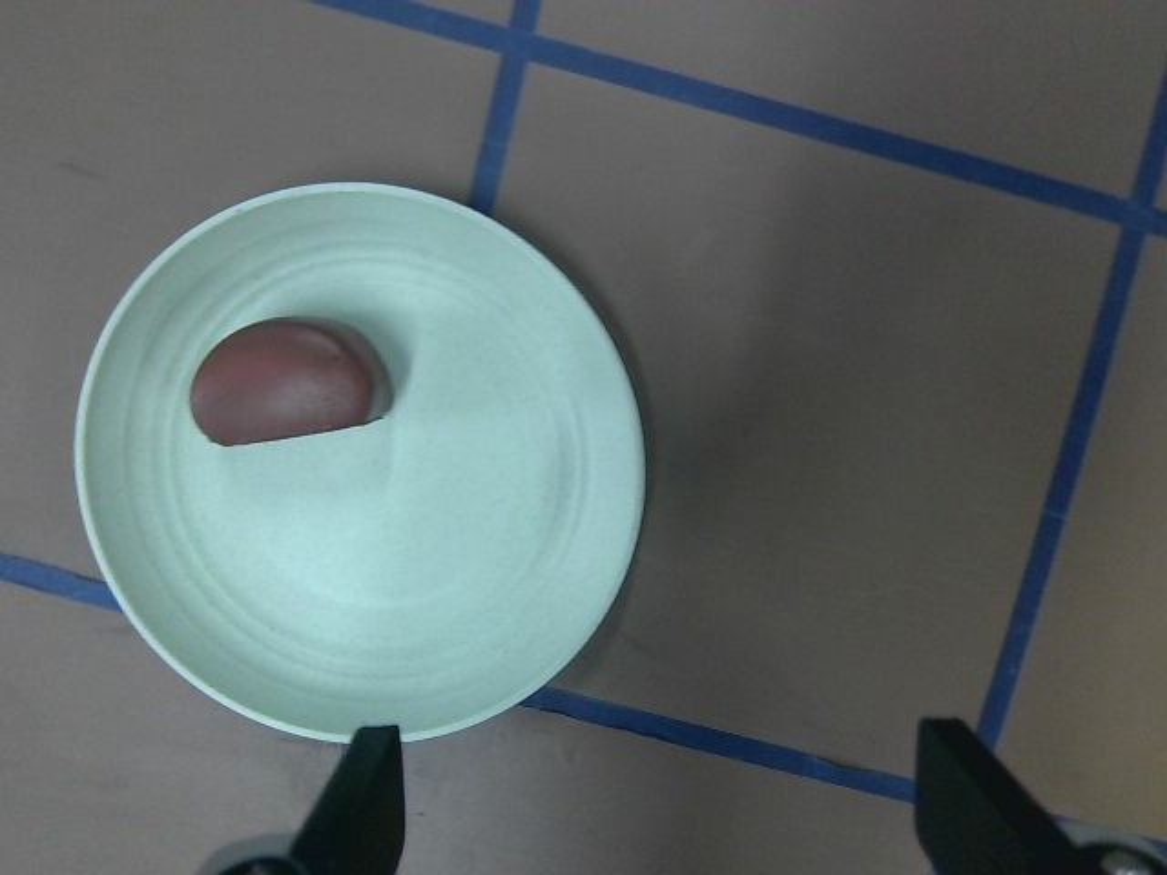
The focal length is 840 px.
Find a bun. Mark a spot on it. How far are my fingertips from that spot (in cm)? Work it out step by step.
Where the fingertips would meet: pixel (653, 743), depth: about 16.0 cm
Bun: pixel (287, 380), depth: about 27.8 cm
Forward = object depth - fingertip depth = 27.8 - 16.0 = 11.8 cm
Right of the fingertips: about -11.2 cm
Down from the fingertips: about -7.7 cm
Distance = sqrt(forward^2 + right^2 + down^2) = sqrt(11.8^2 + (-11.2)^2 + (-7.7)^2) = 18.0 cm
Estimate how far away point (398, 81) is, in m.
0.311
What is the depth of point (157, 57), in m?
0.309
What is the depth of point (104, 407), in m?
0.297
